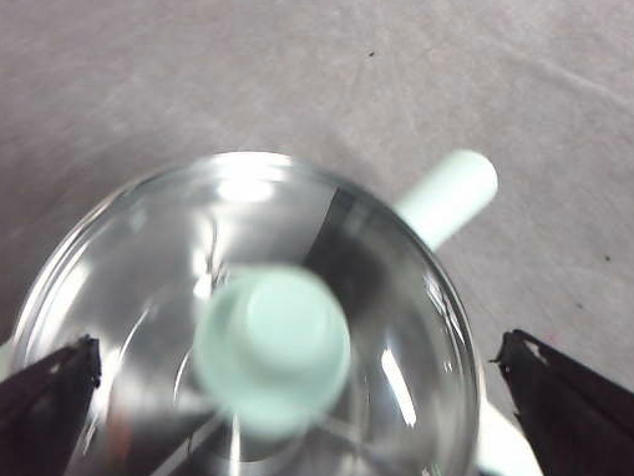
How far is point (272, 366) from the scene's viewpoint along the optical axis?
161mm

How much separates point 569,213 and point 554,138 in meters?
0.071

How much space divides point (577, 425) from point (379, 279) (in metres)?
0.136

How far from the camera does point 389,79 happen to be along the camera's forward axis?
18.14 inches

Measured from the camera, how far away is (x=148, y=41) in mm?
420

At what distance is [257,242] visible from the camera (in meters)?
0.226

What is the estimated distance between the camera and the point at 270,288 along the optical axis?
0.162 meters

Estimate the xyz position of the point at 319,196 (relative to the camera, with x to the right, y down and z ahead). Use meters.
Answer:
(0.001, -0.017, 0.230)

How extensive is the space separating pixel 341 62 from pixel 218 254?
11.22 inches

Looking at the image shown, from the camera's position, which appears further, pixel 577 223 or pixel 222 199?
pixel 577 223

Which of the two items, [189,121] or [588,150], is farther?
[588,150]

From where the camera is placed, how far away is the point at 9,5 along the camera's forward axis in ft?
1.326

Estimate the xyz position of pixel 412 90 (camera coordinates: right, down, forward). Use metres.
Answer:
(0.079, -0.121, 0.461)

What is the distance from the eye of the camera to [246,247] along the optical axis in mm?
225

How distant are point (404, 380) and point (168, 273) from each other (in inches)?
3.90

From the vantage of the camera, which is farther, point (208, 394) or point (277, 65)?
point (277, 65)

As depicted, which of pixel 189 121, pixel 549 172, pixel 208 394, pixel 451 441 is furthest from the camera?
pixel 549 172

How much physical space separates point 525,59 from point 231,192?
15.35 inches

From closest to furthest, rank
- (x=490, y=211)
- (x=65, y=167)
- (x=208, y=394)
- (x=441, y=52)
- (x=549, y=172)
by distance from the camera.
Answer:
(x=208, y=394), (x=65, y=167), (x=490, y=211), (x=549, y=172), (x=441, y=52)

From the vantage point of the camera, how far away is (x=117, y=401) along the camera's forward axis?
19.0 cm

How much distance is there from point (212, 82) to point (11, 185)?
6.13 inches

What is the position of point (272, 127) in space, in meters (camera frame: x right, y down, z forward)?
(-0.033, -0.081, 0.413)

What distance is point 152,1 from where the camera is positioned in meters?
0.437
